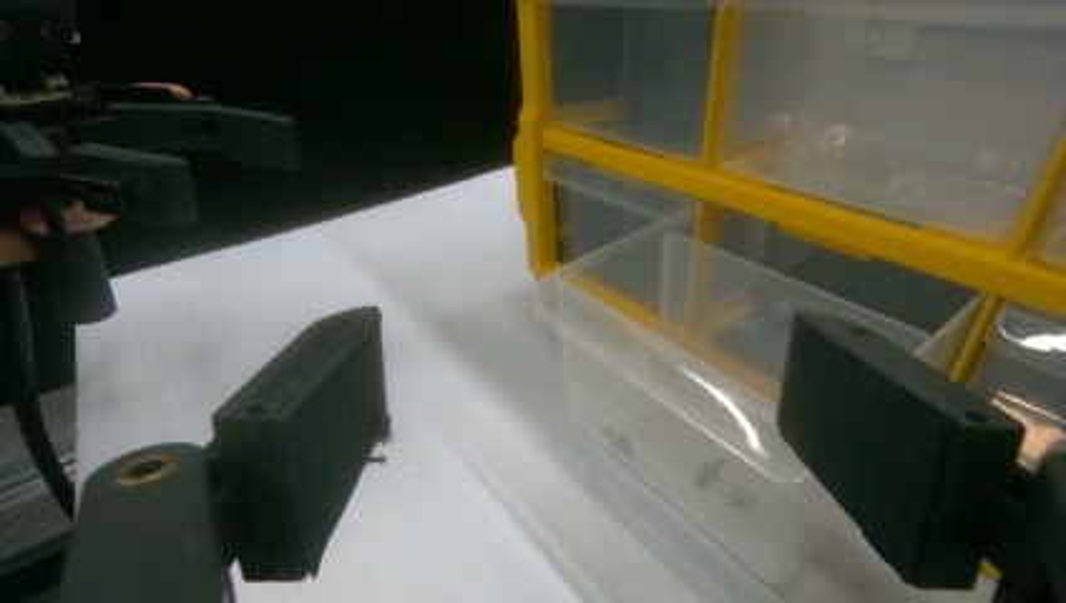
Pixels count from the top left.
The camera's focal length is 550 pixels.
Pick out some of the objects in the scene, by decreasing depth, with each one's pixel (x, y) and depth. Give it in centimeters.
clear plastic drawer: [634, 74], 27.7 cm
yellow drawer cabinet: [695, 174], 26.0 cm
clear plastic drawer: [946, 116], 17.9 cm
clear plastic drawer: [949, 347], 17.9 cm

